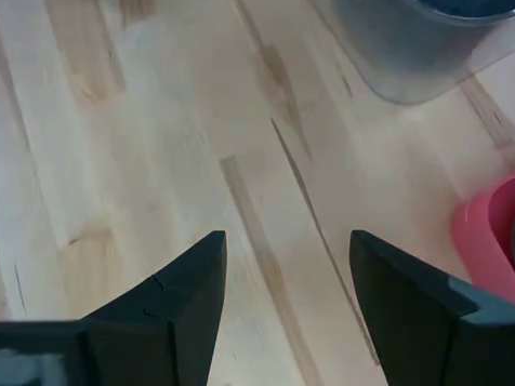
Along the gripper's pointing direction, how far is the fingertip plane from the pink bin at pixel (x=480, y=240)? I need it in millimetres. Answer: 52 mm in the pointing direction.
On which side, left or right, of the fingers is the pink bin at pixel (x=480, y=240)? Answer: Right, that's it.
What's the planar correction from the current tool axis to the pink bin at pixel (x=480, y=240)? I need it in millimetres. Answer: It's 93 mm right and 24 mm down in the gripper's frame.
